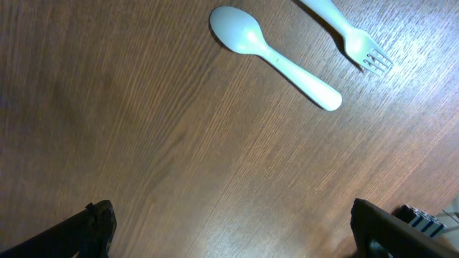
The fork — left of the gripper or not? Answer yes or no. No.
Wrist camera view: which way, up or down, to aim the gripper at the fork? Up.
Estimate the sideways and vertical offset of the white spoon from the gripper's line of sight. 0.3 inches to the right / 2.6 inches up.
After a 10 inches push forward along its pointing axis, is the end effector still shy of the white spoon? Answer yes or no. No.
